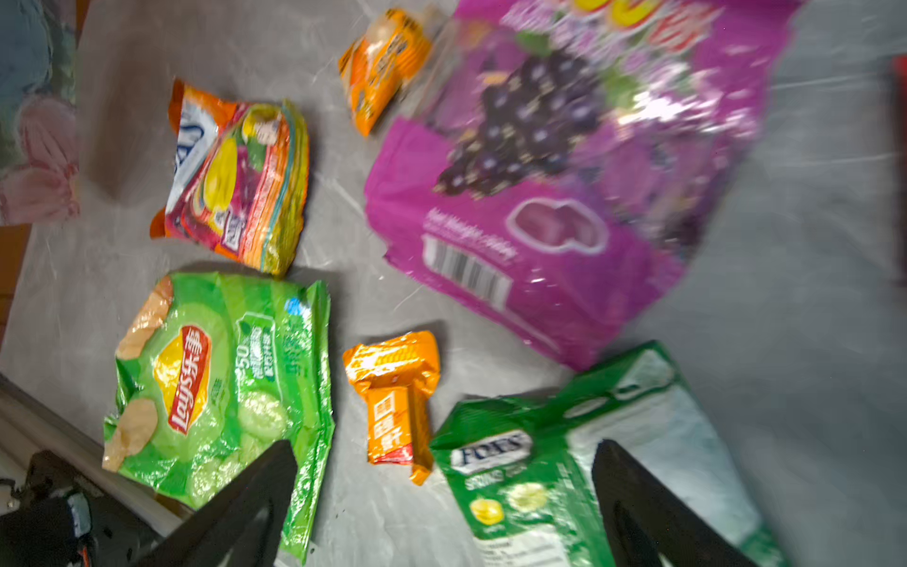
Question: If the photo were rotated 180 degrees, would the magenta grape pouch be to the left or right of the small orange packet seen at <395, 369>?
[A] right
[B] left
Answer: B

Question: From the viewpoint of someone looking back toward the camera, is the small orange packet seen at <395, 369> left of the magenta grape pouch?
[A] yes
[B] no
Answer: B

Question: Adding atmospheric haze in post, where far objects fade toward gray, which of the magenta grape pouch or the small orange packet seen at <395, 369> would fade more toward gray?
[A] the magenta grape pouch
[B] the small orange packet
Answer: B

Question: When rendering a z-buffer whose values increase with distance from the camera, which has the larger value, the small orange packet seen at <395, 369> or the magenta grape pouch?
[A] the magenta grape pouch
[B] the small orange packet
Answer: B

